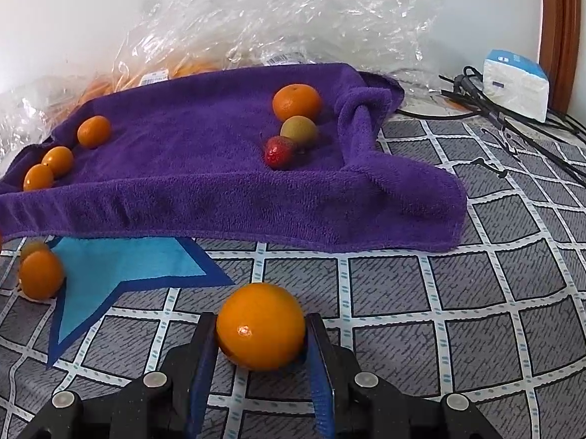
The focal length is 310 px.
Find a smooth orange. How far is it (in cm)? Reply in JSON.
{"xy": [261, 326], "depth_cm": 10.2}
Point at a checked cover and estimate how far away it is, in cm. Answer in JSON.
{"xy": [430, 303], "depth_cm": 12.5}
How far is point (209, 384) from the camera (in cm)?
9.1
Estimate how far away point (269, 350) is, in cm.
10.1
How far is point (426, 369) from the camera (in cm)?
10.6
